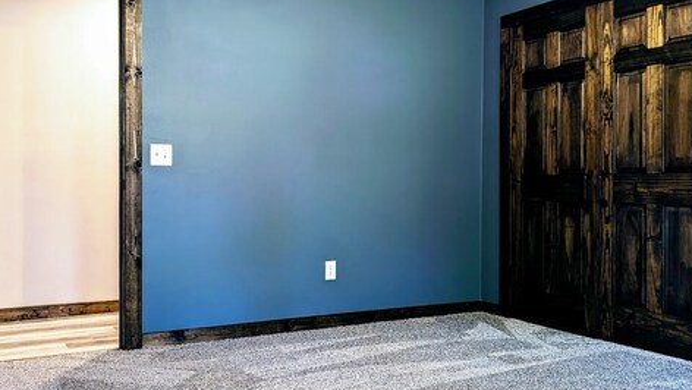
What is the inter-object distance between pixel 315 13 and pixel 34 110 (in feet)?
6.46

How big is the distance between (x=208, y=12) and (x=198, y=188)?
951 mm

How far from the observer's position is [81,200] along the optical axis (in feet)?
15.1

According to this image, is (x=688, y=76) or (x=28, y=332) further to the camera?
(x=28, y=332)

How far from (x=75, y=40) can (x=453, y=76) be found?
2524 millimetres

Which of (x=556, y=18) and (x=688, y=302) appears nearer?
(x=688, y=302)

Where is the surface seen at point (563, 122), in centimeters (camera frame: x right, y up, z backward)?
(129, 43, -400)

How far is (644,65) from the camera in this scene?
352cm

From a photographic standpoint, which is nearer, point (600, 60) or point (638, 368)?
point (638, 368)

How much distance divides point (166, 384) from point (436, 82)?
8.31 ft

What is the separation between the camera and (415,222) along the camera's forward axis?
4323 millimetres

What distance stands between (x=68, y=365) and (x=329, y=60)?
2.16 metres

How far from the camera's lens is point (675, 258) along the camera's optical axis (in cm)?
338

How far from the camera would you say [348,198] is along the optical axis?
4.09 metres

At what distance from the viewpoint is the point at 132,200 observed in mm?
3478

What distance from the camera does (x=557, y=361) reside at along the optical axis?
3.29 meters

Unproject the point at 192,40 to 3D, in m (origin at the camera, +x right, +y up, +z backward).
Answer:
(-0.82, 0.83, -3.62)

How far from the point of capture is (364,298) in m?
4.15

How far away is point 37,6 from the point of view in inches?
171

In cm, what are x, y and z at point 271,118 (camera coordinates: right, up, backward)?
(-42, 44, -384)

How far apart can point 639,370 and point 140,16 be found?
3.00 meters
